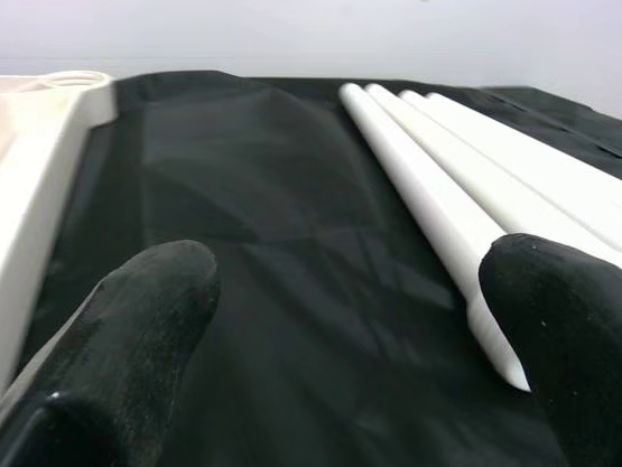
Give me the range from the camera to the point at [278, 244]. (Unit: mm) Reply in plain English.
The distance between the camera and the point at [278, 244] comes out to 262 mm.
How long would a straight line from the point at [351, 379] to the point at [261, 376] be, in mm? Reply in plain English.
The vector from the point at [351, 379] to the point at [261, 376] has a length of 37 mm.
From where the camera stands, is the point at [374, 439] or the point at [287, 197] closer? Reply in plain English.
Of the point at [374, 439] and the point at [287, 197], the shallower in depth is the point at [374, 439].
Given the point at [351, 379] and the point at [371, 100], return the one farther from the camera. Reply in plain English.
Of the two, the point at [351, 379] and the point at [371, 100], the farther is the point at [371, 100].
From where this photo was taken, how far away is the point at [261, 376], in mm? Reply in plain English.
From the lens, the point at [261, 376] is about 182 mm away.
